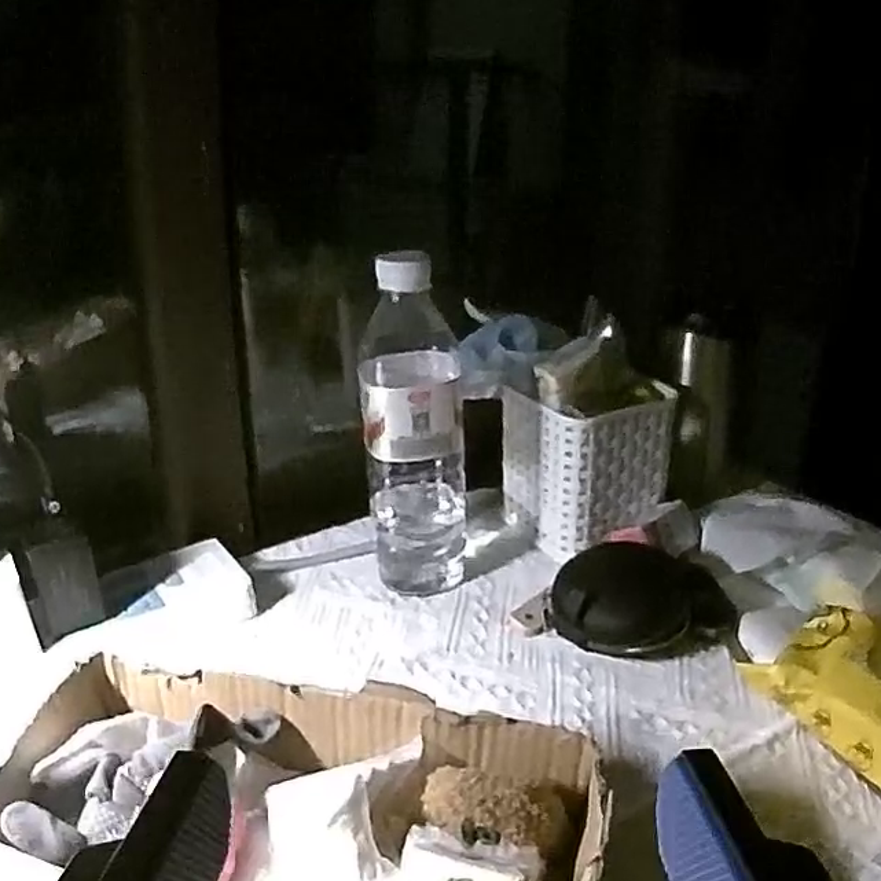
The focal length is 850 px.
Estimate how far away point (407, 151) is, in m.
0.57
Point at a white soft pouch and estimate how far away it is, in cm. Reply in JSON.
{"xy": [326, 852], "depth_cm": 33.8}
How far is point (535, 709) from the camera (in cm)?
47.9
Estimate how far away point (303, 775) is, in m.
0.40
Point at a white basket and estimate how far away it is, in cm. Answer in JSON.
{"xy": [601, 467], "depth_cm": 57.2}
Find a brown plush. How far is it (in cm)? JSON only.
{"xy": [498, 804], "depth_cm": 34.6}
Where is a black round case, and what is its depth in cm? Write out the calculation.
Pixel: (628, 605)
Endpoints: (640, 544), (640, 656)
Size in the image = 656 − 544 = 112 px
True size ≈ 7.1 cm
Distance = focal length × true size / size in the image = 850 × 7.1 / 112 = 53.9 cm
